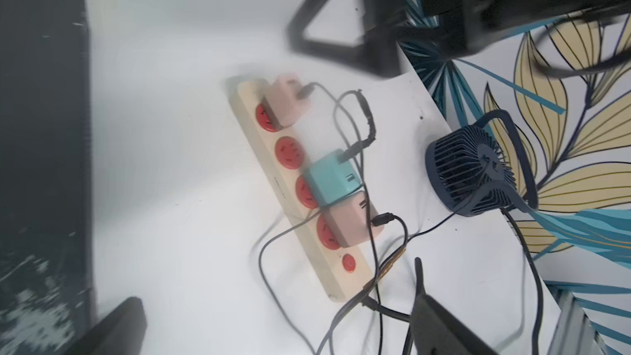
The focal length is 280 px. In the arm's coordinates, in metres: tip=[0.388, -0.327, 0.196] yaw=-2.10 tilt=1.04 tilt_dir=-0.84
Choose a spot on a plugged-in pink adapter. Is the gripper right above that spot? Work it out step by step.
Plugged-in pink adapter: pixel (344, 215)
Spot straight below the gripper: (181, 308)
Error right in the picture ≈ 0.130 m
Error up in the picture ≈ 0.074 m
Picture right, in the arm's axes = (cos(yaw), sin(yaw)) = (cos(-2.10), sin(-2.10)) = (-0.505, -0.863)
Picture up, in the arm's axes = (-sin(yaw), cos(yaw)) = (0.863, -0.505)
Move = error right · picture right + error up · picture up = 0.130 · (-0.505, -0.863) + 0.074 · (0.863, -0.505) = (-0.002, -0.150) m
New position = tip + move = (0.388, -0.327) + (-0.002, -0.150) = (0.386, -0.477) m
Distance to move = √((-0.002)² + (-0.150)²) = 0.150 m
Lined up (within 0.02 m)? 0.150 ≥ 0.02, so no
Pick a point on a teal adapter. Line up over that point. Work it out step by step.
Teal adapter: pixel (331, 177)
Spot straight below the gripper: (181, 308)
Error right in the picture ≈ 0.113 m
Error up in the picture ≈ 0.106 m
Picture right, in the arm's axes = (cos(yaw), sin(yaw)) = (cos(-2.10), sin(-2.10)) = (-0.505, -0.863)
Picture up, in the arm's axes = (-sin(yaw), cos(yaw)) = (0.863, -0.505)
Move = error right · picture right + error up · picture up = 0.113 · (-0.505, -0.863) + 0.106 · (0.863, -0.505) = (0.034, -0.151) m
New position = tip + move = (0.388, -0.327) + (0.034, -0.151) = (0.422, -0.478) m
Distance to move = √(0.034² + (-0.151)²) = 0.155 m
Lined up already (within 0.02 m)? 0.155 ≥ 0.02, so no
